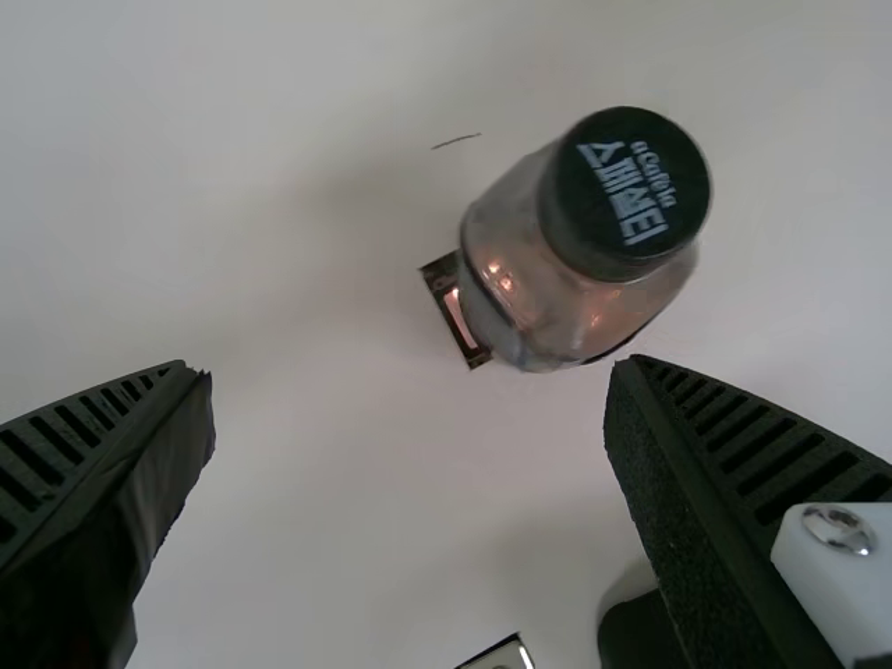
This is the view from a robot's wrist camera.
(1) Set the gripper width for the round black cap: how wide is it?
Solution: 1.7 in.
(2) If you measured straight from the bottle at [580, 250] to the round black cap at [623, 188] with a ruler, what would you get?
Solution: 0.7 in.
